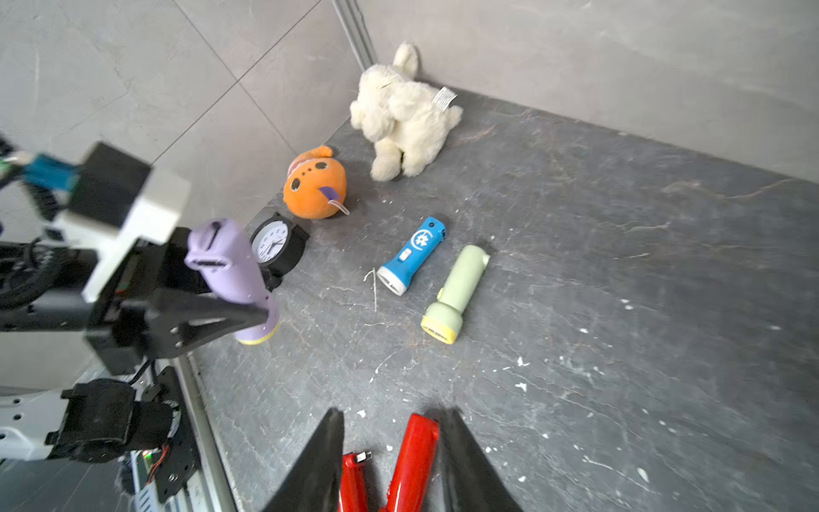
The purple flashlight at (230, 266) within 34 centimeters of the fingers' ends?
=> Yes
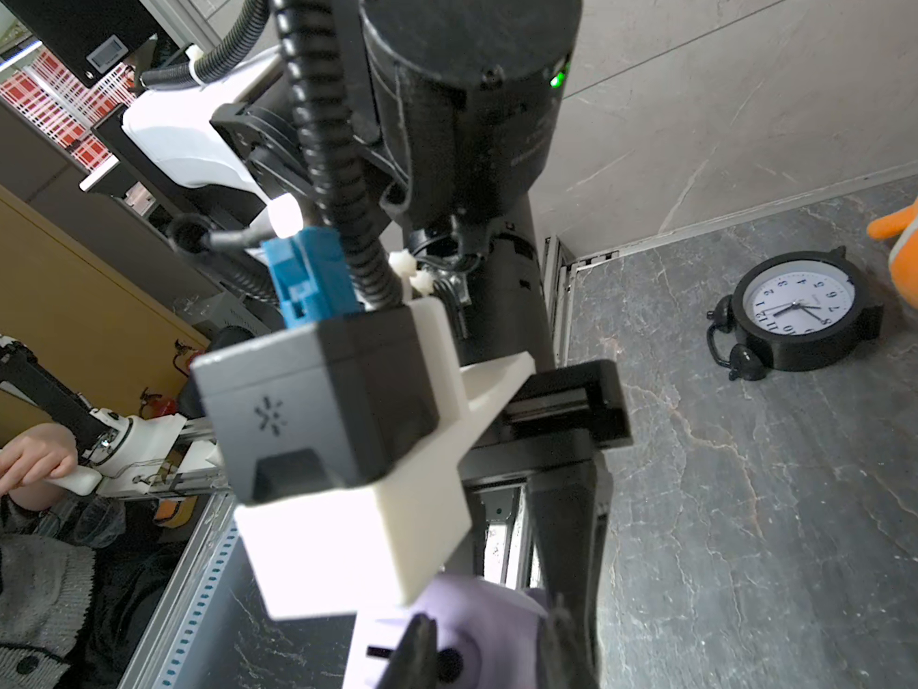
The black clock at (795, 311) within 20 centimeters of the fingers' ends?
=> No
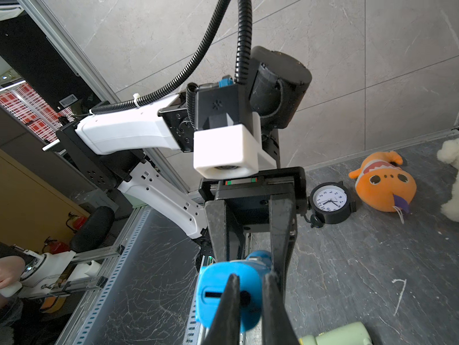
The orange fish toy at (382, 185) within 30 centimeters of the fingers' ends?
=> No
